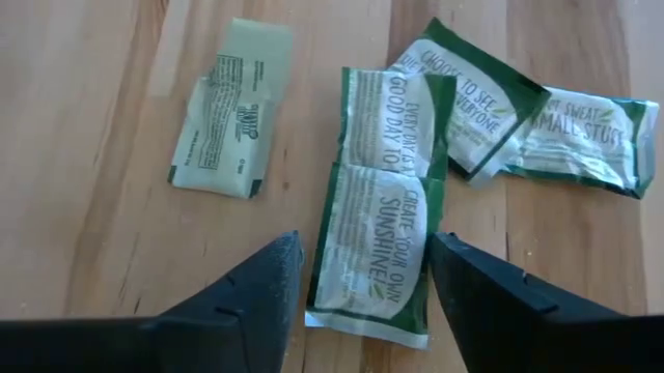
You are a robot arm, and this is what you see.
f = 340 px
**Question:** What's the camera depth reading for the green-and-white packet at (382, 249)?
**Answer:** 0.11 meters.

**Question:** How far does the camera sit from the point at (86, 267)?
**Answer:** 0.11 meters.

**Question:** At what distance from the camera does the point at (105, 315) appear?
**Answer:** 0.11 meters.

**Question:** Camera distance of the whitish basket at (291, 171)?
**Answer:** I can't answer that: there isn't a whitish basket in the photo.

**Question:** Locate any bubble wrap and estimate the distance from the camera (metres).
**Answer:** I can't see the bubble wrap here.

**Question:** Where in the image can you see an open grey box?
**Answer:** I can't spot any open grey box.

